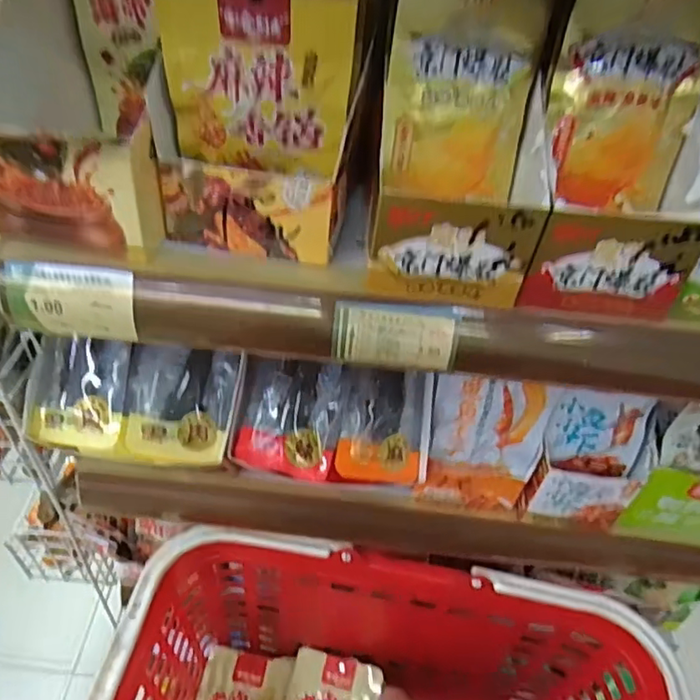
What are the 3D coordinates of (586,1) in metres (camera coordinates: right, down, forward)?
(0.111, -0.163, 0.305)

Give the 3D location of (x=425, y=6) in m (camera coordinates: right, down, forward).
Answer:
(0.036, -0.165, 0.308)

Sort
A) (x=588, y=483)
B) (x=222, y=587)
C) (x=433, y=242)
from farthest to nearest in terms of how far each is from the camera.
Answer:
(x=222, y=587) → (x=588, y=483) → (x=433, y=242)

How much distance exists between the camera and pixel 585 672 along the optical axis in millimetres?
520

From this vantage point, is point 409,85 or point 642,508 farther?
point 642,508

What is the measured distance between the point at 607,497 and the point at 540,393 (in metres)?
0.101

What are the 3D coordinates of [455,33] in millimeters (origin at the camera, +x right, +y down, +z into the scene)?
(52, -155, 316)

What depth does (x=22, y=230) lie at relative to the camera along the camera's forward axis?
32.5 cm

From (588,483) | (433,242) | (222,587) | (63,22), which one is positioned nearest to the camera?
(433,242)

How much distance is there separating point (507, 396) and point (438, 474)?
0.080 metres

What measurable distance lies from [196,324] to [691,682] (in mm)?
1509

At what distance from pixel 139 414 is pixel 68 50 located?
9.44 inches

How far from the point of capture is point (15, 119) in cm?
36.4

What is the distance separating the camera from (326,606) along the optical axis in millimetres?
608

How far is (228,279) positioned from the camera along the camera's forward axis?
35.2 centimetres

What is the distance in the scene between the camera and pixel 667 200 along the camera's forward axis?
35.1cm

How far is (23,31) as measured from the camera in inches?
14.06

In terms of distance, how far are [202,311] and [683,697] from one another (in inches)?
17.80

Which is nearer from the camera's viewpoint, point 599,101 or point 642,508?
point 599,101

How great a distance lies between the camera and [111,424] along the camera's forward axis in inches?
15.40

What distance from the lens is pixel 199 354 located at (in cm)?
41.1

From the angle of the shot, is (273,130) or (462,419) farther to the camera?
(462,419)

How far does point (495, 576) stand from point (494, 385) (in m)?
0.193
